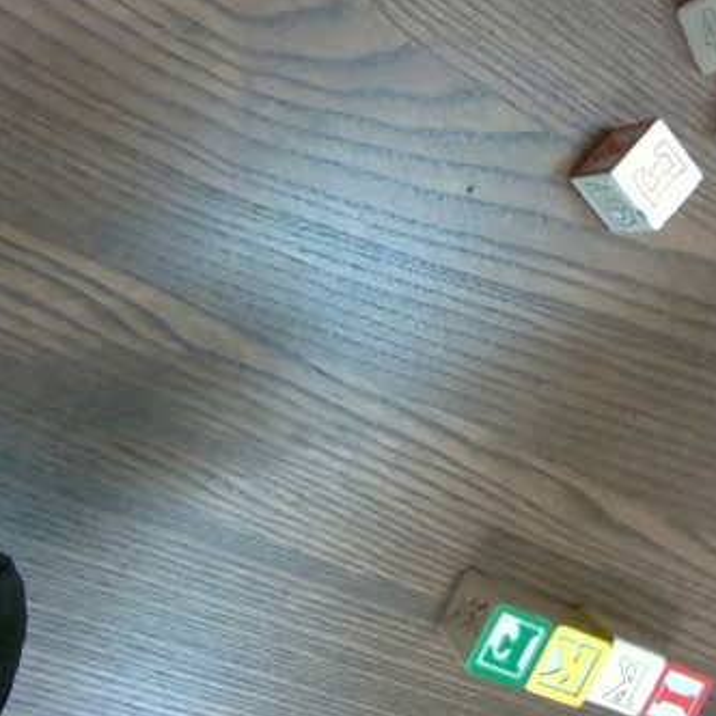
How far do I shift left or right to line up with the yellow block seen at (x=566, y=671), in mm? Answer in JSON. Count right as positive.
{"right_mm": 75}
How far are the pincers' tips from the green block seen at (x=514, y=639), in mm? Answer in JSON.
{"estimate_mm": 200}
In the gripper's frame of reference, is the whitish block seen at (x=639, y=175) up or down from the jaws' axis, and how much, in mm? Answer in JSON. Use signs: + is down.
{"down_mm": -16}
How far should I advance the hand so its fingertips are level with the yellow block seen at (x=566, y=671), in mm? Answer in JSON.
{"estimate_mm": 125}
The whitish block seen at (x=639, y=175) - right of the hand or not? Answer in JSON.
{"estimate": true}
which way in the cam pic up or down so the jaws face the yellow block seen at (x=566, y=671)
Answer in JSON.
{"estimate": "down"}
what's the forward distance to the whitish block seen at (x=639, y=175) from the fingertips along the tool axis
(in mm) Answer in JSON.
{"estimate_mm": 190}
